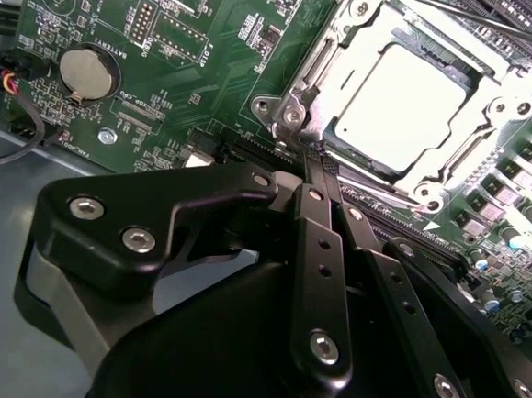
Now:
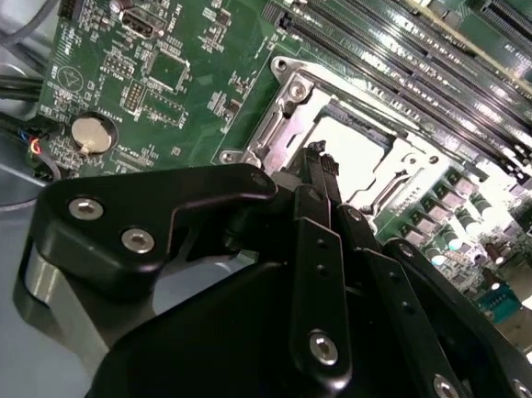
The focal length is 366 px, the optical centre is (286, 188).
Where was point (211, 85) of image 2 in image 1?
[245, 5]
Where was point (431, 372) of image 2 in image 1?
on the gripper
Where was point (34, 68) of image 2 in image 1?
out of view
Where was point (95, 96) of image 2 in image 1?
[91, 22]
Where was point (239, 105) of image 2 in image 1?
[280, 32]
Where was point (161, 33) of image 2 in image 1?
out of view
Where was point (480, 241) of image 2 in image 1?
out of view
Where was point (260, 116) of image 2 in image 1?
[307, 47]
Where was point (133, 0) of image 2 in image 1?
out of view
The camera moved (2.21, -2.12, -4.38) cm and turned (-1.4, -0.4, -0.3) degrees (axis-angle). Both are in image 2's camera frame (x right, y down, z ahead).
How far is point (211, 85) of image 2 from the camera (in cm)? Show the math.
In image 1: (245, 5)
Lens distortion: small
With the camera's turn undone = (245, 5) rotated by (1.4, 0.4, 0.3) degrees = (248, -6)
Shift in y = -6 − 85 = -91 px
Pixels from centre = -6 − 188 = -194 px
Depth = (focal length × move down − pixels from centre × move ahead) / shift = (366 × (-2.12) − (-194) × (-4.38)) / (-91) = (-775.92 − 849.72) / (-91) = -1625.64 / (-91) = 17.9 cm
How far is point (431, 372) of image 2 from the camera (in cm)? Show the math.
In image 1: it moves with the camera, so can't triangulate
Depth by eye ≈ 6.8 cm
